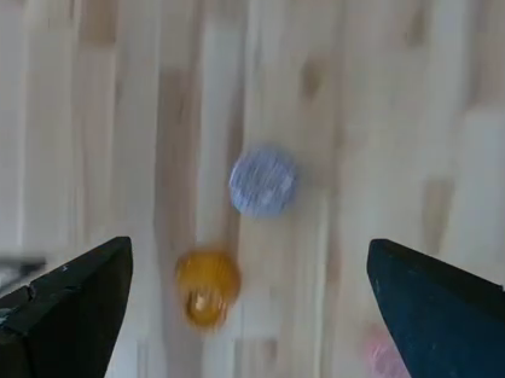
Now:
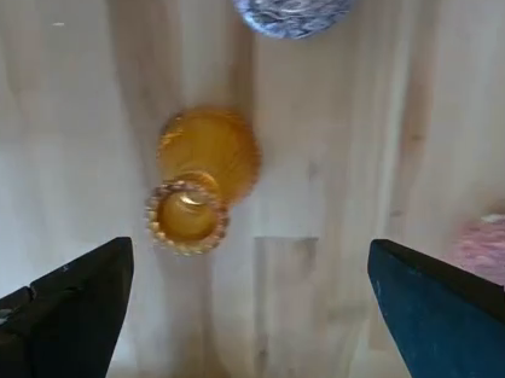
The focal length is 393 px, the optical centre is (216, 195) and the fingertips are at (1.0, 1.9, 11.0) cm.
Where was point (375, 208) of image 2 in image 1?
[313, 318]
